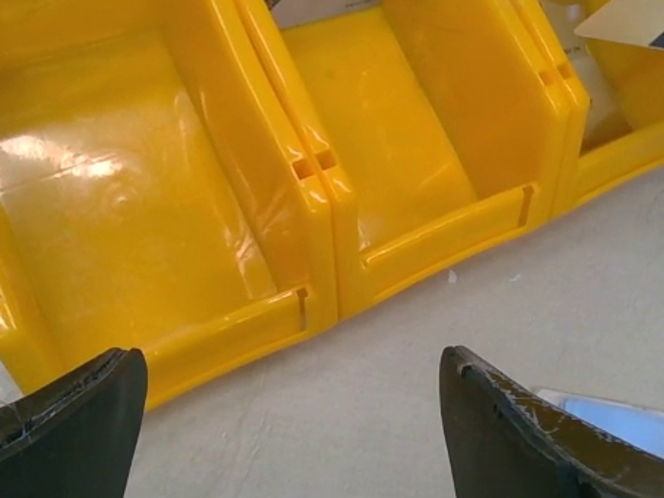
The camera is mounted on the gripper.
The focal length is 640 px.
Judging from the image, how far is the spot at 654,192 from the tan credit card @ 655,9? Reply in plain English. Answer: It comes to 5.3 inches.
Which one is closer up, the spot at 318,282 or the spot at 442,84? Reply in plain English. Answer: The spot at 318,282, I think.
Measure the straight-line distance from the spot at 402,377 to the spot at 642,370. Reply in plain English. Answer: My estimate is 5.6 inches.
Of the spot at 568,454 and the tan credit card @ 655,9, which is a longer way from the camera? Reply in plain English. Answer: The tan credit card @ 655,9 is deeper.
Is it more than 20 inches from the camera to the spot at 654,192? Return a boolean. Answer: false
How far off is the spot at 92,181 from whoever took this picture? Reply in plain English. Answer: Depth: 11.2 inches.
